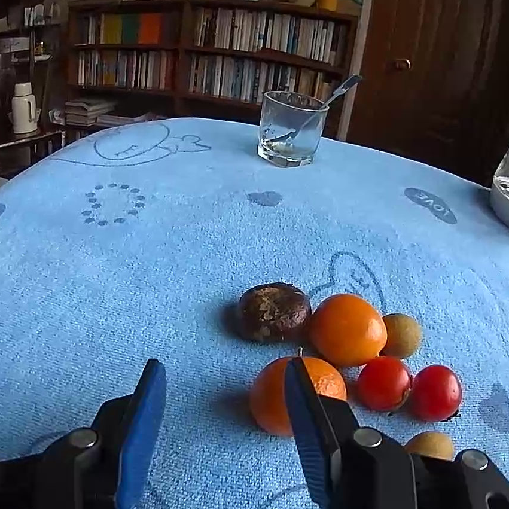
- What's the distance to the bookcase at (163, 55) from the camera position?
a. 170.2 centimetres
b. 350.0 centimetres
- a
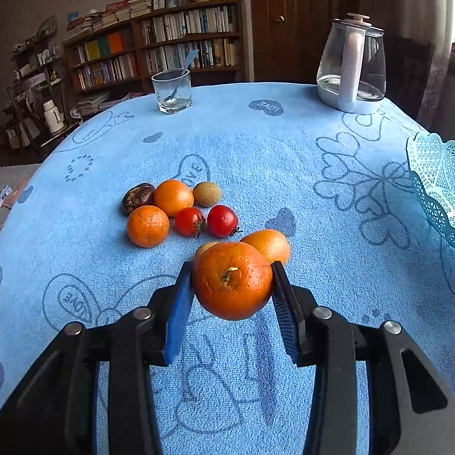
- What's the distance to the dark fruit at (138, 196) from the camera position?
a. 23.4 centimetres
b. 14.6 centimetres
c. 37.3 centimetres
d. 59.5 centimetres
- a
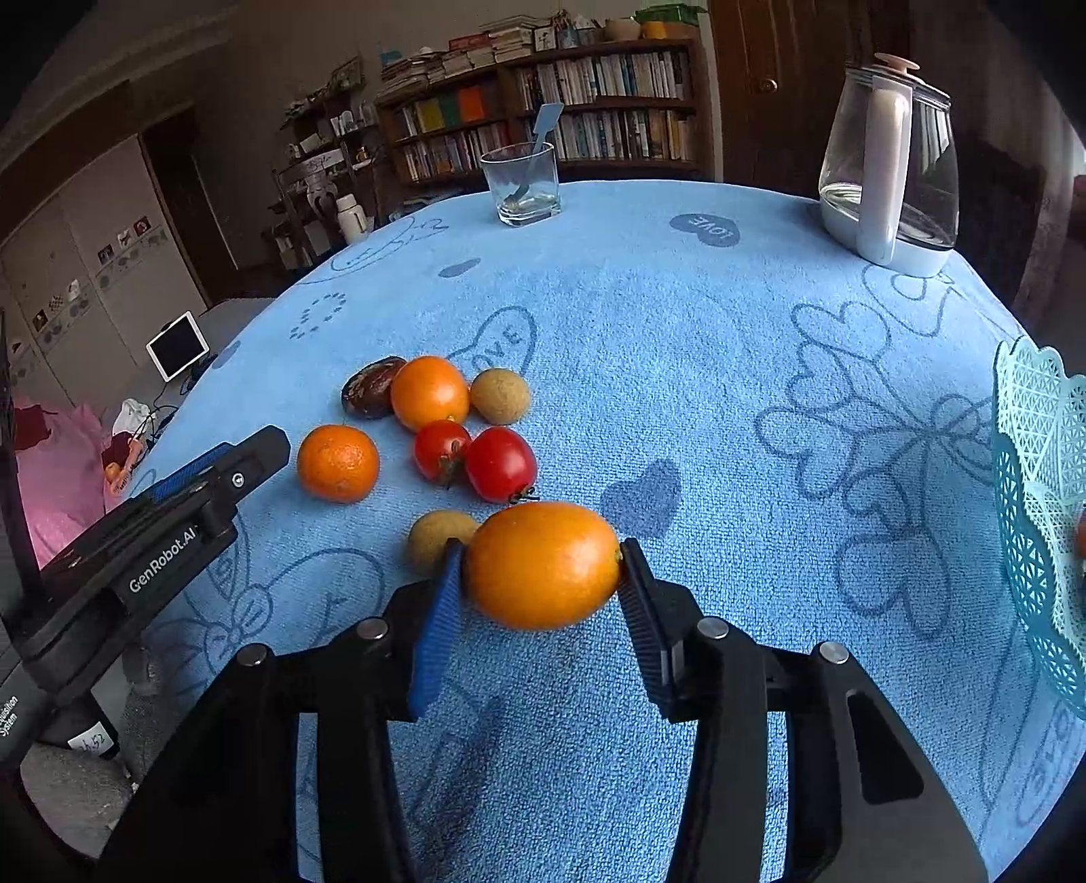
- What's the distance to the small orange fruit at (337, 458) from the camera position?
a. 7.7 centimetres
b. 3.7 centimetres
c. 16.2 centimetres
d. 1.8 centimetres
- c
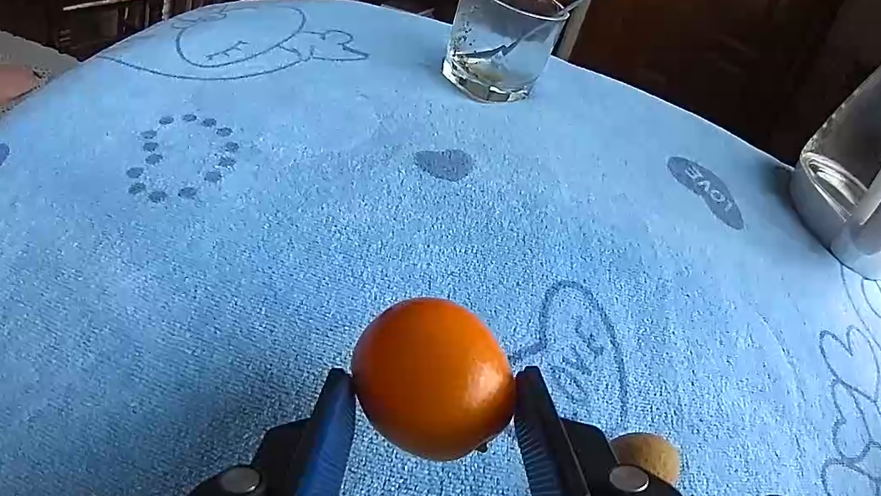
- What's the distance to the orange at (432, 375) from the camera position?
a. 10.9 centimetres
b. 5.9 centimetres
- a
